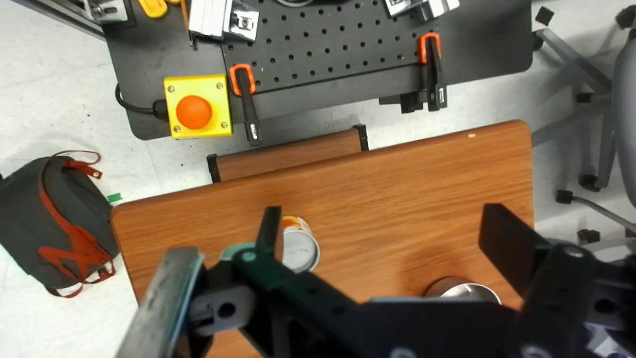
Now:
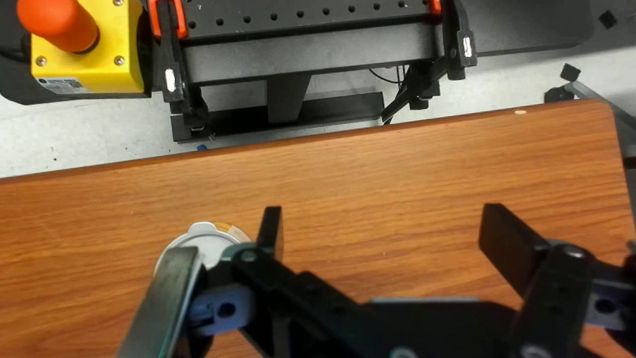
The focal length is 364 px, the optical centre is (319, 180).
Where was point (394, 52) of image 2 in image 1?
[392, 88]
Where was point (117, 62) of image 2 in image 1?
[223, 126]
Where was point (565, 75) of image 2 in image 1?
[539, 18]
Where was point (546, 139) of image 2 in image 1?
[486, 152]
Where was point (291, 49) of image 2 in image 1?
[323, 92]
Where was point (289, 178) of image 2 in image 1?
[328, 186]
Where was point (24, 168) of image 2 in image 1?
[61, 122]
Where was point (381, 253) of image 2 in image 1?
[381, 225]
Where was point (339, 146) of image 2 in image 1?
[357, 165]
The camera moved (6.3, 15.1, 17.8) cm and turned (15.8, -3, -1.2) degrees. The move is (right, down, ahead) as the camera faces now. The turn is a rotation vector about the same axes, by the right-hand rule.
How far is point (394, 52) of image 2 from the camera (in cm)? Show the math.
Match in image 1: (392, 88)
Lens distortion: small
Without the rotation = (392, 88) rotated by (-15.8, 3, 1.2) degrees = (411, 192)
Parallax in y = 192 − 52 = 140 px
Pixels from centre = 192 − 180 = 12 px
Depth = (focal length × move down − pixels from centre × move ahead) ÷ parallax = (364 × 15.1 − 12 × 17.8) ÷ 140 = (5496.4 − 213.6) ÷ 140 = 5282.8 ÷ 140 = 37.7 cm
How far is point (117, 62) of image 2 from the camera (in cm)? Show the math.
Match in image 1: (223, 126)
Lens distortion: small
Without the rotation = (223, 126) rotated by (-15.8, 3, 1.2) degrees = (244, 225)
Parallax in y = 225 − 62 = 163 px
Pixels from centre = 225 − 180 = 45 px
Depth = (focal length × move down − pixels from centre × move ahead) ÷ parallax = (364 × 15.1 − 45 × 17.8) ÷ 163 = (5496.4 − 801) ÷ 163 = 4695.4 ÷ 163 = 28.8 cm
